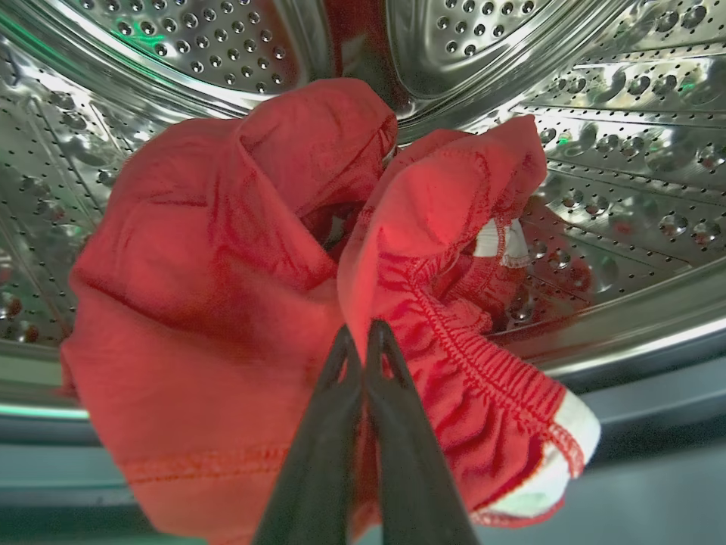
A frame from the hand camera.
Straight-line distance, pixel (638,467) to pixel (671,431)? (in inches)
0.6 inches
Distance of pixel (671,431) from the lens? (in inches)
4.2 inches
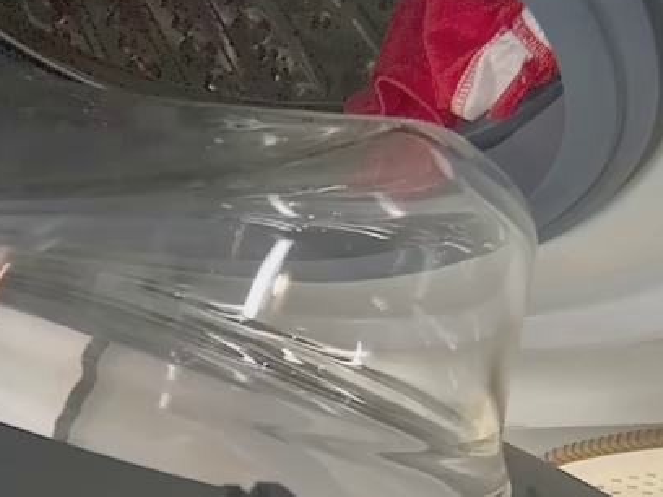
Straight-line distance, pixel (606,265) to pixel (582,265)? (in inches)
0.4 inches
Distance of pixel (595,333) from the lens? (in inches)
16.4 inches
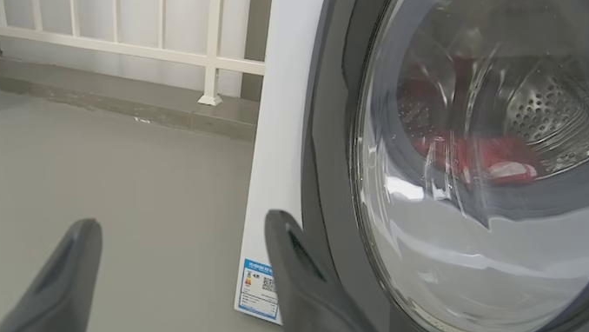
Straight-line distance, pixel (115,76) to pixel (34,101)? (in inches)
11.9 inches
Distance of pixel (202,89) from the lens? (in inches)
56.7 inches
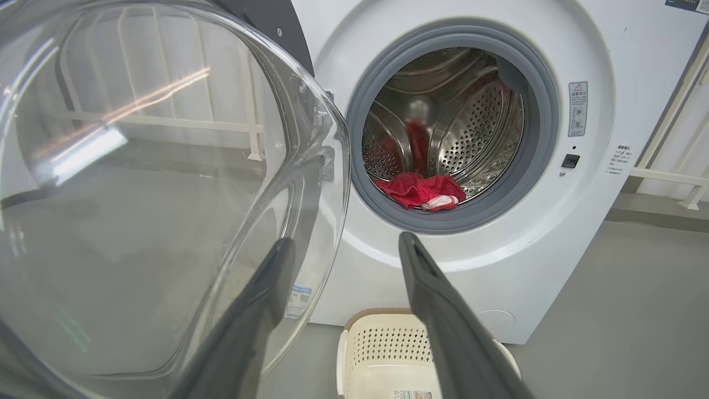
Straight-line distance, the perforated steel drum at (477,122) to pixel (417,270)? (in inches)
28.5 inches
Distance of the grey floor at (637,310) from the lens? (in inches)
28.1 inches
